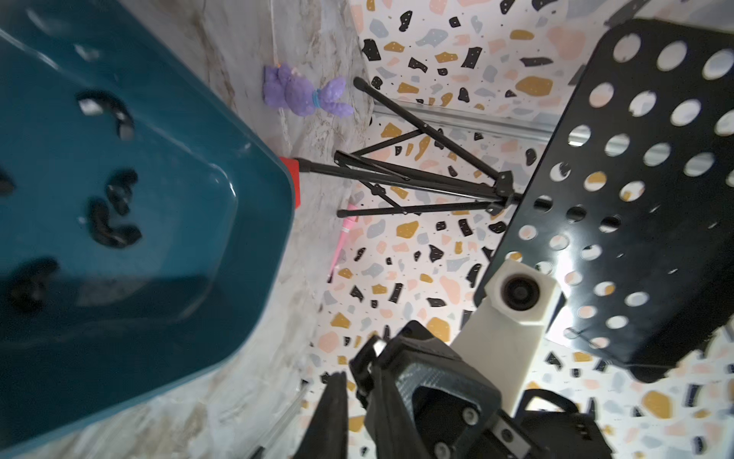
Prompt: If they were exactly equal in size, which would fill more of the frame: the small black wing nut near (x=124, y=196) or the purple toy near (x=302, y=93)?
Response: The small black wing nut.

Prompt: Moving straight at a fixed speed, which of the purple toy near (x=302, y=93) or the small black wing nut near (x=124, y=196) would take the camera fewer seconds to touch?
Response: The small black wing nut.

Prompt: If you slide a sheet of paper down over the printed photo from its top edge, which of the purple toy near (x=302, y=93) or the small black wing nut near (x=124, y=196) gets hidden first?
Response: The purple toy.

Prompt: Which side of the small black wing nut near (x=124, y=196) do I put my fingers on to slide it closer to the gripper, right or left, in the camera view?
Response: Left.

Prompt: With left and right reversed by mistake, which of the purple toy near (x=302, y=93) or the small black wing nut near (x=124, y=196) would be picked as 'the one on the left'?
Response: The purple toy.

